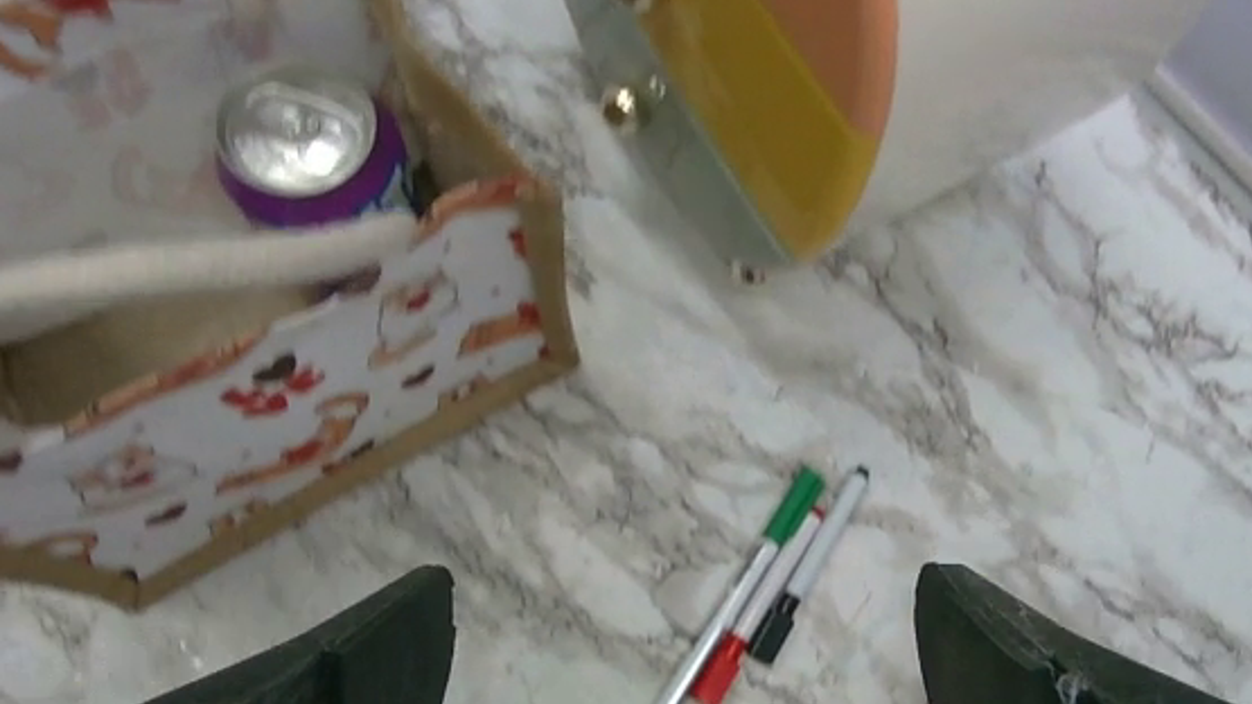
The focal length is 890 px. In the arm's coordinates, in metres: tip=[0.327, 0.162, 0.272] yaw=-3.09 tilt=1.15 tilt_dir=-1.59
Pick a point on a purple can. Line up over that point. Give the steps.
Purple can: pixel (307, 147)
Spot straight below the gripper: (616, 659)
Error right in the picture ≈ -0.115 m
Error up in the picture ≈ 0.168 m
Picture right, in the arm's axes = (cos(yaw), sin(yaw)) = (cos(-3.09), sin(-3.09)) = (-0.999, -0.052)
Picture up, in the arm's axes = (-sin(yaw), cos(yaw)) = (0.052, -0.999)
Move = error right × picture right + error up × picture up = -0.115 × (-0.999, -0.052) + 0.168 × (0.052, -0.999) = (0.124, -0.162) m
New position = tip + move = (0.327, 0.162) + (0.124, -0.162) = (0.451, 0.000) m
Length of the move = √(0.124² + (-0.162)²) = 0.204 m
Lined up already (within 0.02 m)? 0.204 ≥ 0.02, so no
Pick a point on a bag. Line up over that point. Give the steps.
Bag: pixel (192, 398)
Spot straight below the gripper: (616, 659)
Error right in the picture ≈ -0.133 m
Error up in the picture ≈ 0.069 m
Picture right, in the arm's axes = (cos(yaw), sin(yaw)) = (cos(-3.09), sin(-3.09)) = (-0.999, -0.052)
Picture up, in the arm's axes = (-sin(yaw), cos(yaw)) = (0.052, -0.999)
Move = error right × picture right + error up × picture up = -0.133 × (-0.999, -0.052) + 0.069 × (0.052, -0.999) = (0.136, -0.062) m
New position = tip + move = (0.327, 0.162) + (0.136, -0.062) = (0.463, 0.100) m
Length of the move = √(0.136² + (-0.062)²) = 0.149 m
Lined up already (within 0.02 m)? 0.149 ≥ 0.02, so no
